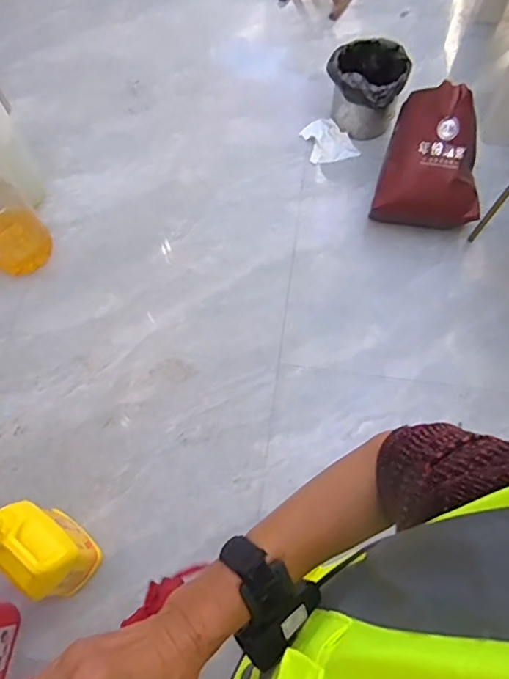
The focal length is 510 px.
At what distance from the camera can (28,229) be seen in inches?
63.35

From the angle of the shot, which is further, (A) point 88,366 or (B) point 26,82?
(B) point 26,82

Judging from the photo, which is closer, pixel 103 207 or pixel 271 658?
pixel 271 658

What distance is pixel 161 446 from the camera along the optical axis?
138.7cm

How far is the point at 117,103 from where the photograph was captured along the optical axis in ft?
6.51

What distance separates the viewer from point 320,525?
376mm

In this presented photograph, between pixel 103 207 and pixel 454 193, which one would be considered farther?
pixel 103 207

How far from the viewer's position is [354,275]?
1.59 meters

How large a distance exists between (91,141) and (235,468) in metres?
1.33

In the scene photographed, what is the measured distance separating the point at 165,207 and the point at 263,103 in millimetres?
628

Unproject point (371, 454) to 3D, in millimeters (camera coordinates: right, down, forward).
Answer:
(89, 88, 393)

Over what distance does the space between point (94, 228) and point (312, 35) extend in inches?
49.78

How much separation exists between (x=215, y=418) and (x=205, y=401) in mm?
56

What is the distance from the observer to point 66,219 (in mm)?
1729

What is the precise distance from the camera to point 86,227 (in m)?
1.71

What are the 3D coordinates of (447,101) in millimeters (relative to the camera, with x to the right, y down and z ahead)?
(525, -649, 1403)

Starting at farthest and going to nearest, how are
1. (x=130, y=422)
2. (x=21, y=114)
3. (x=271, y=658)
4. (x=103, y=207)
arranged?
1. (x=21, y=114)
2. (x=103, y=207)
3. (x=130, y=422)
4. (x=271, y=658)

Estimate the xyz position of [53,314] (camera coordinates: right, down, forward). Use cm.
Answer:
(-61.4, -7.5, 156.9)

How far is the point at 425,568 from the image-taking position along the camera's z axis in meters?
0.25

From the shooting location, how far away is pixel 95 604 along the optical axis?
1.27 m

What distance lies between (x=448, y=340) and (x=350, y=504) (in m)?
1.25

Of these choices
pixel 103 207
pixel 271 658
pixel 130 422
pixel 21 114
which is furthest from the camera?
pixel 21 114

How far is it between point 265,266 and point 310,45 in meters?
1.14
